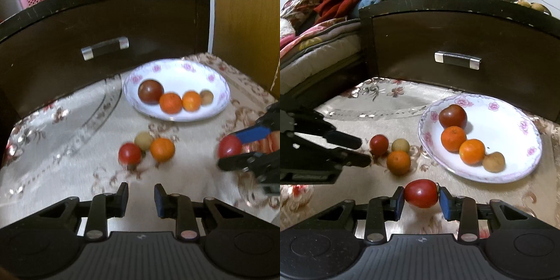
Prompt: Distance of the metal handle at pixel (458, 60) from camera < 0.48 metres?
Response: Yes.

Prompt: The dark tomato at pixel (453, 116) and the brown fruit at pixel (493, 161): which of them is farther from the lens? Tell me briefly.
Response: The dark tomato is further.

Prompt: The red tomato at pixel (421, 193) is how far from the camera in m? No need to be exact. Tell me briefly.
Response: I'd estimate 0.12 metres.

